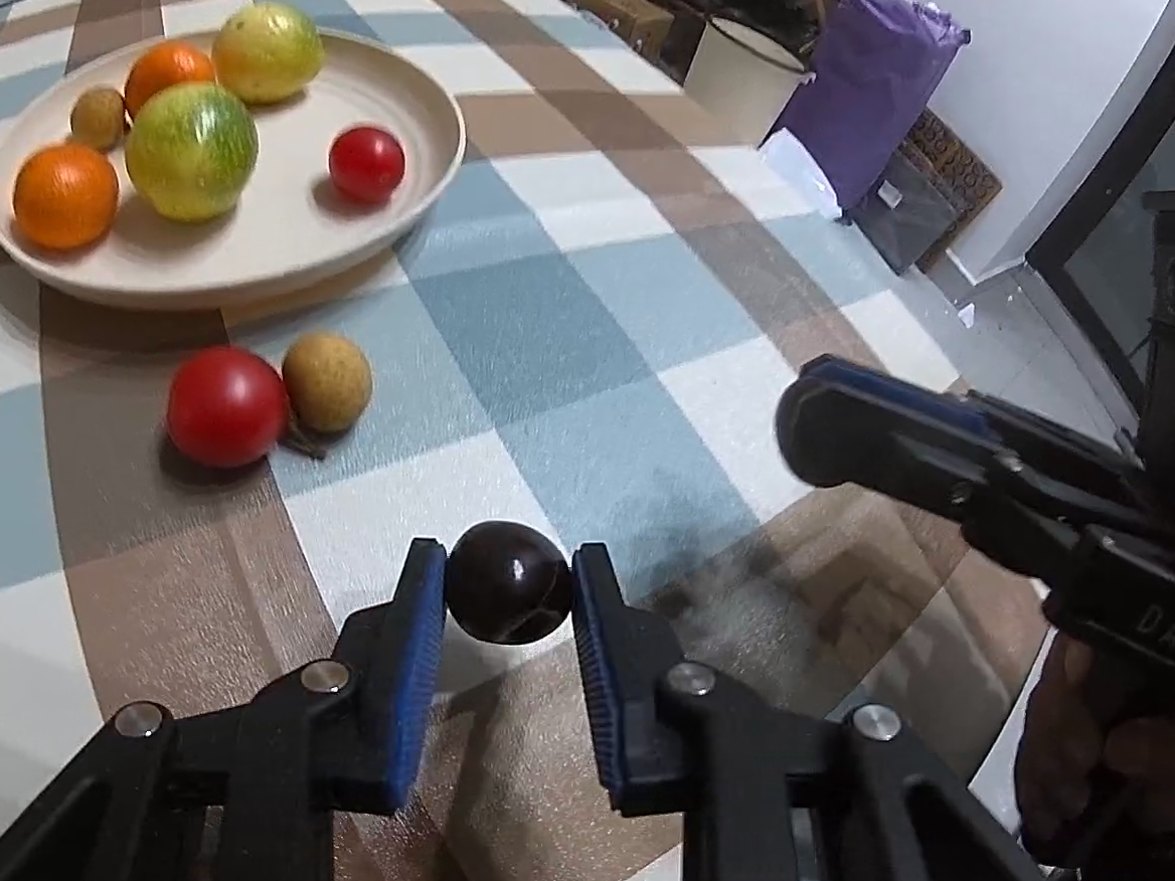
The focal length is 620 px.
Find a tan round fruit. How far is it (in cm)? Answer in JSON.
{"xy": [326, 381], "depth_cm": 15.5}
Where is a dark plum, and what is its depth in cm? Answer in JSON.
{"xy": [508, 595], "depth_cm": 11.4}
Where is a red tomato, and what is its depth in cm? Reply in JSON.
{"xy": [366, 163], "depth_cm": 20.8}
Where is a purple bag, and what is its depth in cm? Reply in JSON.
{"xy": [876, 70], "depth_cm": 99.1}
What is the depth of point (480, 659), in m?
0.145
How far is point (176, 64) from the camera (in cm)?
20.2
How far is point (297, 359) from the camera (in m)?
0.156
